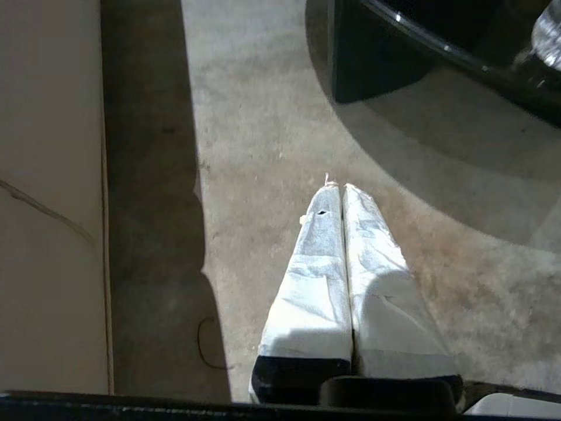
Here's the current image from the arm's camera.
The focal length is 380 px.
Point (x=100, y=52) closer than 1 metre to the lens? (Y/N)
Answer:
Y.
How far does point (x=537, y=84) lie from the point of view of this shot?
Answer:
30 centimetres.
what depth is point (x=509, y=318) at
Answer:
66 centimetres.
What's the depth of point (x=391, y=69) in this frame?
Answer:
74 centimetres.
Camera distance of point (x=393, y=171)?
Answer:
76 centimetres.
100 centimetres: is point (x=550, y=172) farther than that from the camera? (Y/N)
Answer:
N.
